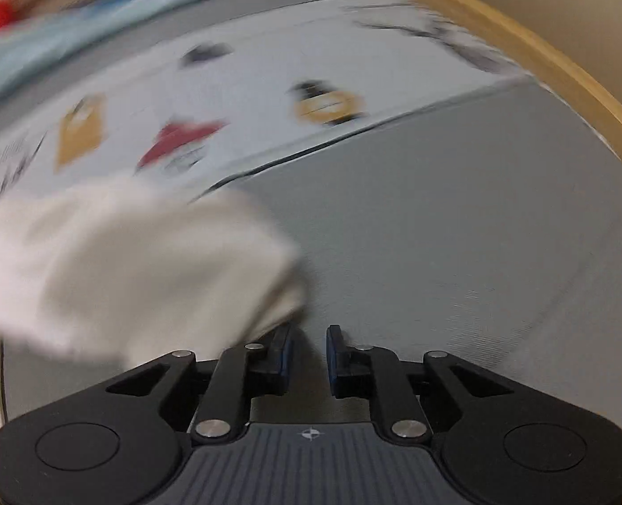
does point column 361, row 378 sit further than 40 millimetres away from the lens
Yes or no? yes
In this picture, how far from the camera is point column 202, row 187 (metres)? 0.229 metres
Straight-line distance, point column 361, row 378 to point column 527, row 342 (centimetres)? 13.8 centimetres
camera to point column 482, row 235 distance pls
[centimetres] 20.2 centimetres
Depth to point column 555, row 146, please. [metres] 0.253 metres
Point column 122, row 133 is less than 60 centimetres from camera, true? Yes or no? yes
